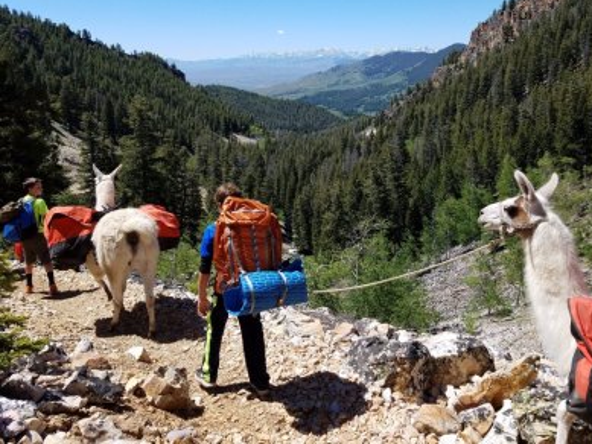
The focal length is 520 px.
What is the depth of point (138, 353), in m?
6.680
